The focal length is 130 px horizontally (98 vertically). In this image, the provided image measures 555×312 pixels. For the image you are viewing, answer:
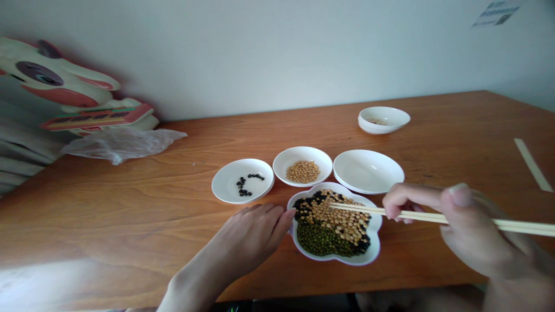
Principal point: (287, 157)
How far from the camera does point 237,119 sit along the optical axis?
51.2cm

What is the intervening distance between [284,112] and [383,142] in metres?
0.359

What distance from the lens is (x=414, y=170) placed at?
298 millimetres

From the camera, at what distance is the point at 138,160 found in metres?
0.397

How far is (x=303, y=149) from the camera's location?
296 millimetres

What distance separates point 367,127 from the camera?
372mm

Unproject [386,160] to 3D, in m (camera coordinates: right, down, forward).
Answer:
(0.185, 0.008, 0.252)

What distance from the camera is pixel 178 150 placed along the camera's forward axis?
1.343 feet

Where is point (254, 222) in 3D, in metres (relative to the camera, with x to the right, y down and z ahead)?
(-0.045, 0.119, 0.182)

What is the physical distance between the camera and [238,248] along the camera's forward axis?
15.7 cm

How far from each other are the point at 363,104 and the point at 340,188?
47.9 cm

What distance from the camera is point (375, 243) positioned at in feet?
0.613

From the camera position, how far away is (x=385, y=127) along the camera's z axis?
14.23 inches

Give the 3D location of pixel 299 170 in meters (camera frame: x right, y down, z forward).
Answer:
(0.026, 0.042, 0.306)
